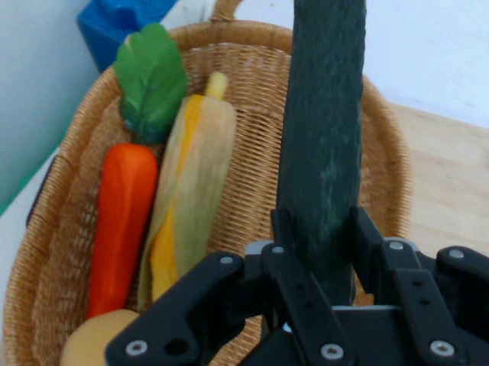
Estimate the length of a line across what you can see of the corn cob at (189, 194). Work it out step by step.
Physical size ≈ 5.2 cm
Edge pixels: (158, 186), (220, 202)
Size in the image = √((220 − 158)² + (202 − 186)²) = 64 px
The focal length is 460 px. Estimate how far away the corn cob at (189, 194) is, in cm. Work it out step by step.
Depth = focal length × physical size ÷ size in the image = 460 × 5.2 ÷ 64 = 37.4 cm
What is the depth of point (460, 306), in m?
0.145
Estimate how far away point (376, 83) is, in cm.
48.3
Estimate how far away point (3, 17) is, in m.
0.518
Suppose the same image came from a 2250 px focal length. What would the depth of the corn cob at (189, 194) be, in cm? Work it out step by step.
Depth = focal length × physical size ÷ size in the image = 2250 × 5.2 ÷ 64 = 182.8 cm
